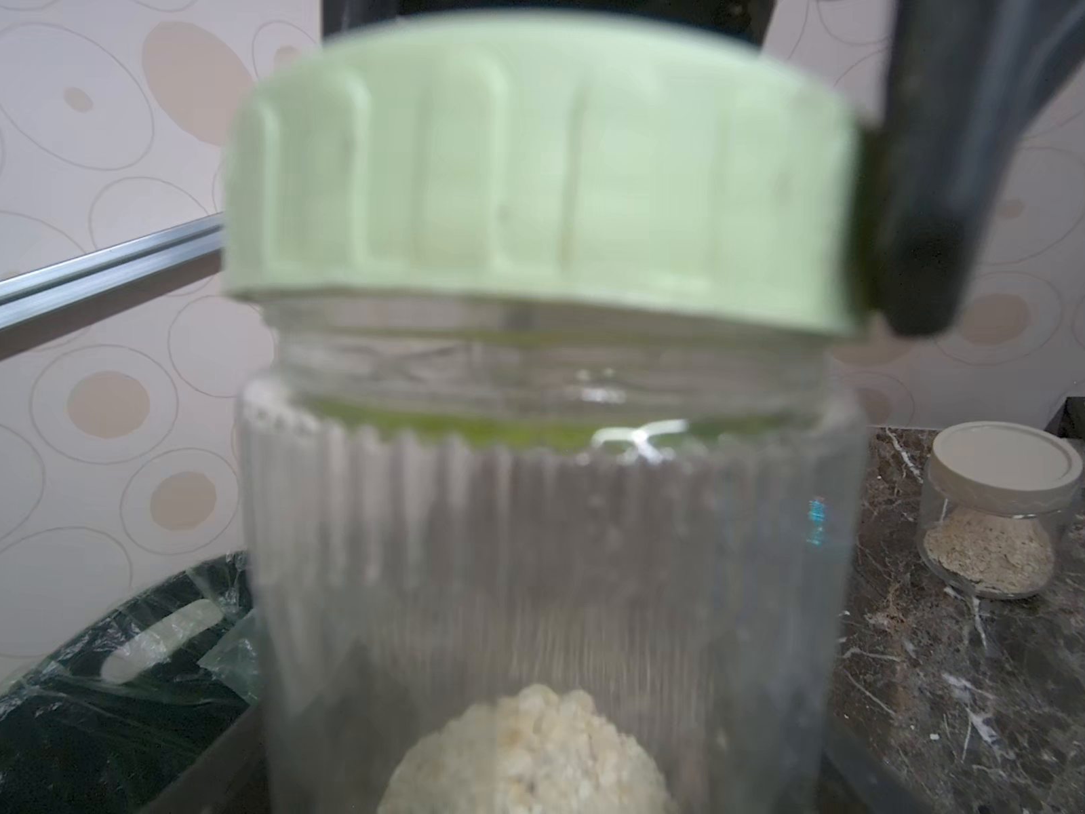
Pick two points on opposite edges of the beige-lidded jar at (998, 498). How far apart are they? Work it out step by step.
True span: about 13.2 cm
Edge pixels: (978, 595), (1014, 424)
Span in pixels = sqrt((1014 - 978)^2 + (595 - 424)^2) = 175 px
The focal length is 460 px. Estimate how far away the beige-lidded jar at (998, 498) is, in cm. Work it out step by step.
Distance from the camera = focal length * true span / span in pixels = 460 * 13.2 / 175 = 34.7 cm
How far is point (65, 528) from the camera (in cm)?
41.0
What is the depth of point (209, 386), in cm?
49.6
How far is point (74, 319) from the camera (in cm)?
40.8
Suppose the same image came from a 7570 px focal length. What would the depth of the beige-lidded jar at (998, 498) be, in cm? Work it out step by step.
Distance from the camera = focal length * true span / span in pixels = 7570 * 13.2 / 175 = 571.0 cm
